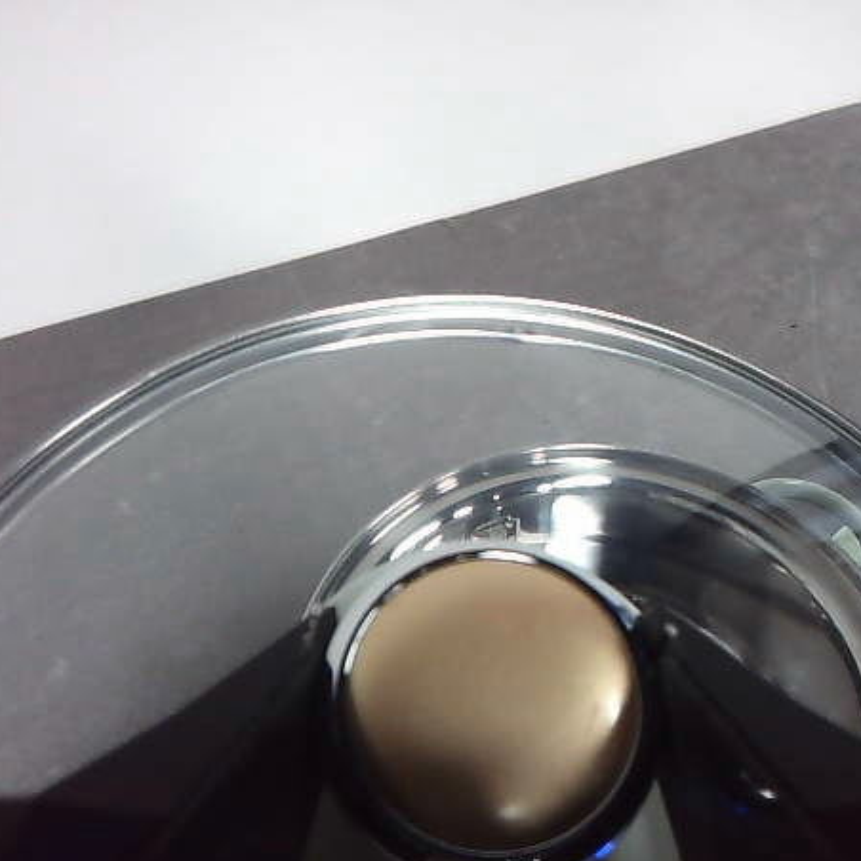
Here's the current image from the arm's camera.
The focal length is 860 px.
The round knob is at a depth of 10.6 cm.
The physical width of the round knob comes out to 3.6 cm.
